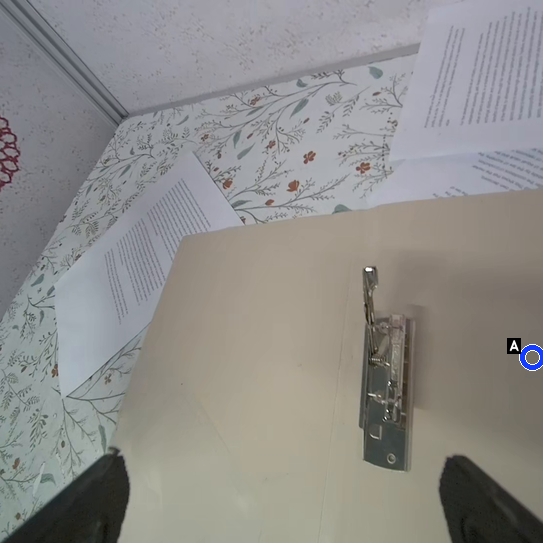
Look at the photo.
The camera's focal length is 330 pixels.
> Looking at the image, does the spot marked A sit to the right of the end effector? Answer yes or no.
yes
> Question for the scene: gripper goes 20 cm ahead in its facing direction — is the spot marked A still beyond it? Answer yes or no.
no
